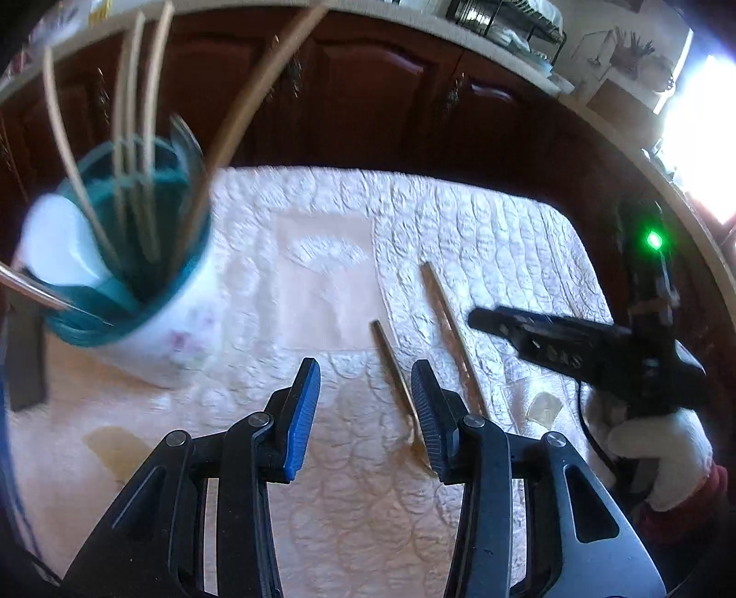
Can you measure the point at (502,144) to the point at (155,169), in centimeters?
93.0 centimeters.
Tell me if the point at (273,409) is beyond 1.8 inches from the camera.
Yes.
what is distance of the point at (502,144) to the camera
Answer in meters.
0.729 meters.
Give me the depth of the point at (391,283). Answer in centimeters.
27.3 centimeters.
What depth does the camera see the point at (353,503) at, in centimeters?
16.4 centimeters.
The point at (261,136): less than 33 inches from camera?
Yes.
